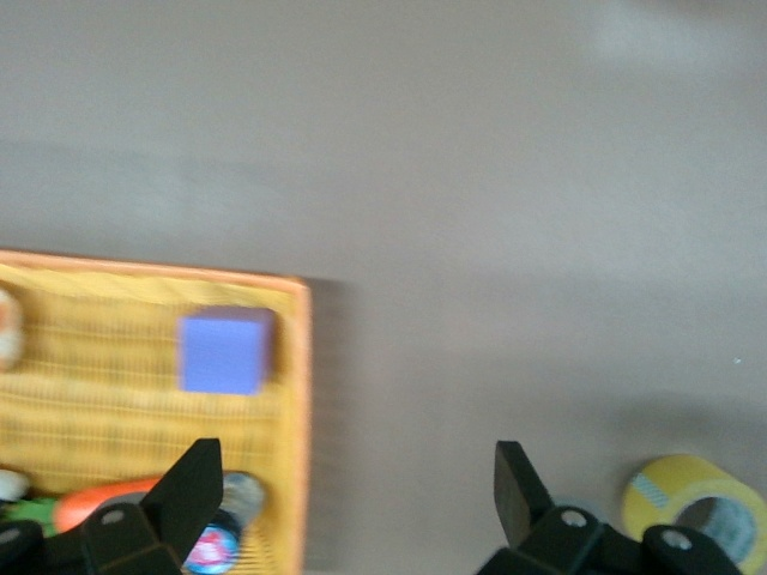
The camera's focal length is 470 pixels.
Q1. The basket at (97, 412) — depth?
A1. approximately 0.430m

Q2. Where do I need to move, side to side and up and down, to be pointing at the tape at (680, 490)?
A2. right 0.276m, down 0.139m

Q3. Check: the basket lies to the left of the end effector?
A3. yes

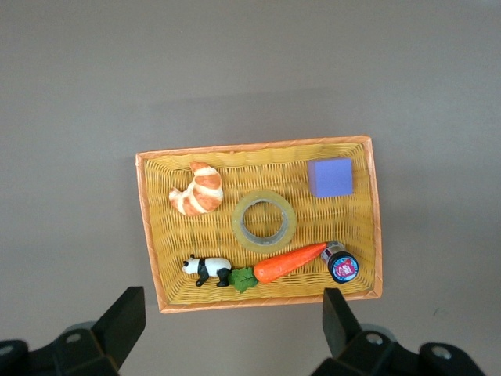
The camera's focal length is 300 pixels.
Q4. The croissant — depth?
A4. approximately 0.519m

Q5. Where do I need to move, side to side and up and down, to be pointing at the croissant?
A5. left 0.077m, up 0.023m

Q6. Check: the tape lies to the left of the end effector?
A6. no

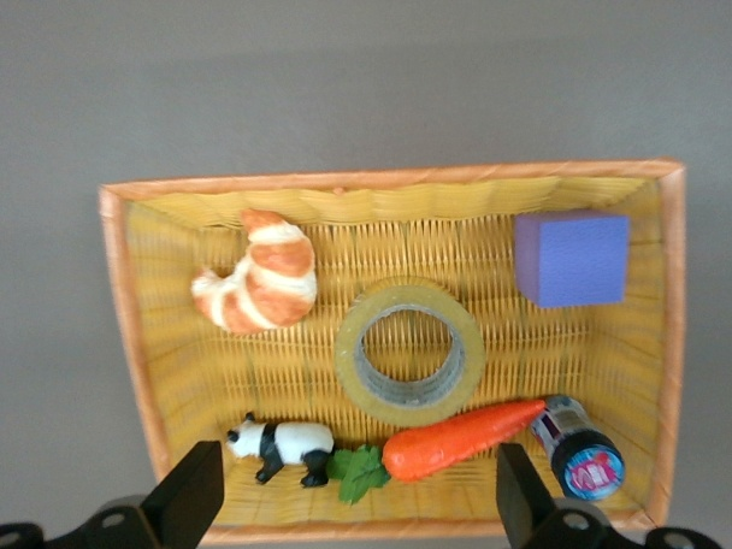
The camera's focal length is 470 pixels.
Q7. The tape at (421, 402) — depth?
A7. approximately 0.363m

Q8. Where do I need to move, side to side and up and down, to be pointing at the basket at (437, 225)?
A8. right 0.049m, up 0.098m

Q9. Check: the croissant lies to the left of the end effector?
A9. yes

